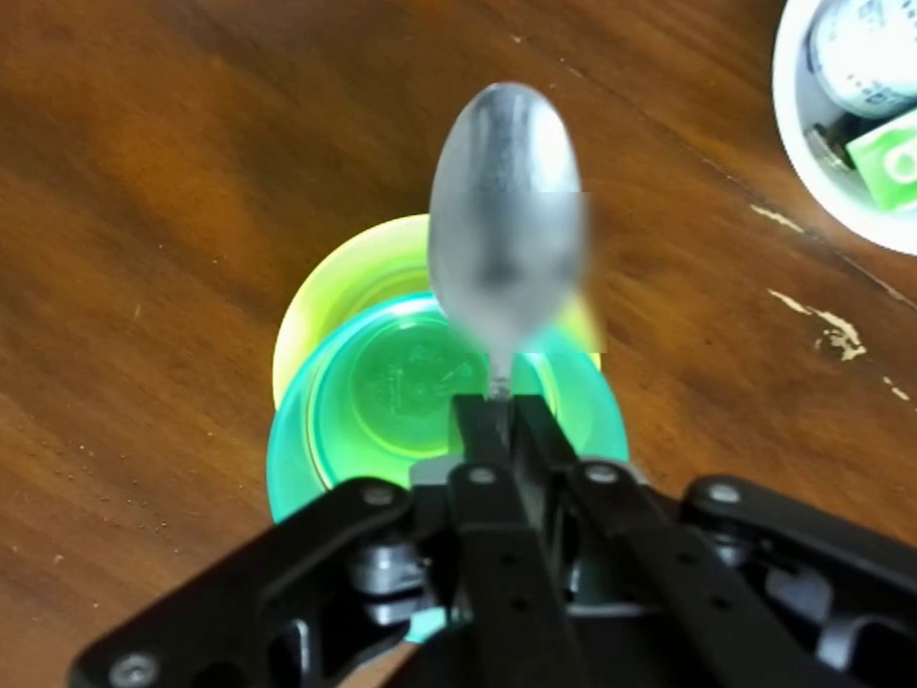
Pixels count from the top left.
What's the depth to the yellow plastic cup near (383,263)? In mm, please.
approx. 268 mm
